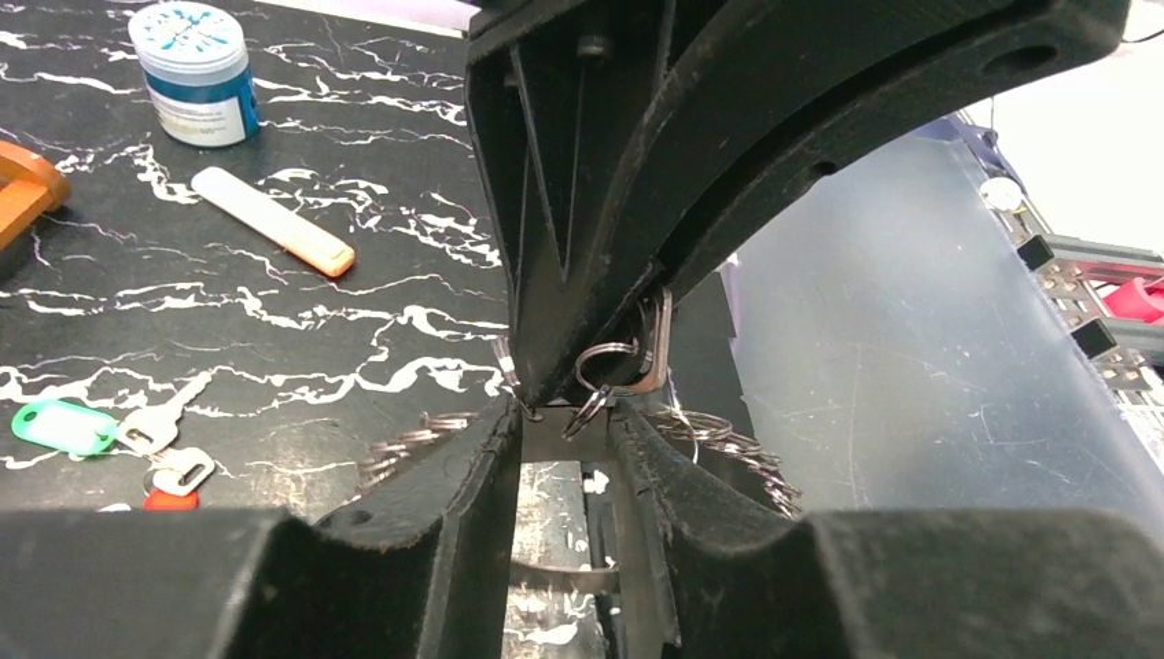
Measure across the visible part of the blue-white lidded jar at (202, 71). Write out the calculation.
Real span ≈ 6.8 cm
Edges: (147, 90), (247, 57)
Span in the image = sqrt((247 - 147)^2 + (90 - 57)^2) = 105 px
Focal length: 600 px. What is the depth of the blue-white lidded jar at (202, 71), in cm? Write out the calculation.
Distance = focal length * real span / span in the image = 600 * 6.8 / 105 = 38.9 cm
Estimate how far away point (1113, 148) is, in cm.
69.2
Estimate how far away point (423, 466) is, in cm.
9.5
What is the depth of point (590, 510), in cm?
34.8
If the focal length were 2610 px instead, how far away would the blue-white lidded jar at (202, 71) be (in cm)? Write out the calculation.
Distance = focal length * real span / span in the image = 2610 * 6.8 / 105 = 169.0 cm
